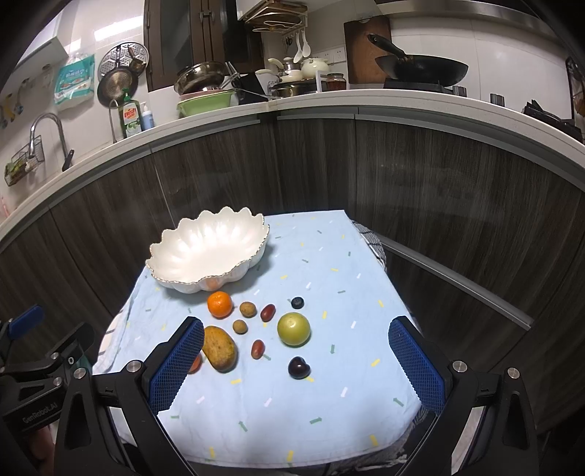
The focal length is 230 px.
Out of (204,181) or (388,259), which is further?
(204,181)

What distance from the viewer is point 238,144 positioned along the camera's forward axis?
2.294 ft

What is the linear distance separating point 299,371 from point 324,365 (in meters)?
0.04

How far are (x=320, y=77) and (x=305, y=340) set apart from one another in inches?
44.75

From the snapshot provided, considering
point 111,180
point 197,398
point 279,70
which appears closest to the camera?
point 197,398

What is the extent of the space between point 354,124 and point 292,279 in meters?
0.41

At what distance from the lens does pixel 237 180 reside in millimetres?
761

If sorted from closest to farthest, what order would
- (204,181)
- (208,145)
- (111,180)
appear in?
(111,180)
(208,145)
(204,181)

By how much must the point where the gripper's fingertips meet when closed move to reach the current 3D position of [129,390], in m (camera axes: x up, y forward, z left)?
(-0.010, -0.080, 0.056)

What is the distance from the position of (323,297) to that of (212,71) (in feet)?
3.51

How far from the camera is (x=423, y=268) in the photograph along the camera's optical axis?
51.3 cm

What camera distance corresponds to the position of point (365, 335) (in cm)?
30.4

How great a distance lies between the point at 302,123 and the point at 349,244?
0.42m

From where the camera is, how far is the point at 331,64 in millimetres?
903

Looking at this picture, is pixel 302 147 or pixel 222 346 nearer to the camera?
pixel 222 346

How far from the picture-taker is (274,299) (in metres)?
0.39

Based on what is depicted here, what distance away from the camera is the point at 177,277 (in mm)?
444

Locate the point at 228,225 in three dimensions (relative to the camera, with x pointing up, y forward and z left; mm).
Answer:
(72, 563, 172)

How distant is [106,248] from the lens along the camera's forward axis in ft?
1.77

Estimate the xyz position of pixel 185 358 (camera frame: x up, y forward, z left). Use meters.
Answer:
(-0.047, 0.084, 0.049)

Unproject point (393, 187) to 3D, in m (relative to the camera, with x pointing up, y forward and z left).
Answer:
(0.158, 0.489, -0.237)

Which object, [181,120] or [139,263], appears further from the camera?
[139,263]

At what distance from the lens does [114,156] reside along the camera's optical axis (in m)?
0.44

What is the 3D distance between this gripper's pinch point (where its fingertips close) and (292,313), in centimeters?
18.5

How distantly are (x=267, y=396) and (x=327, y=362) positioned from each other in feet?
0.30

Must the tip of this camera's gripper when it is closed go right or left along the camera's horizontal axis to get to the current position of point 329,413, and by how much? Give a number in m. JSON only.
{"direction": "right", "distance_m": 0.041}

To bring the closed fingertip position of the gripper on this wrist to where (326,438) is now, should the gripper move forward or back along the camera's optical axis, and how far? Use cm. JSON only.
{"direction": "forward", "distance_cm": 6.1}
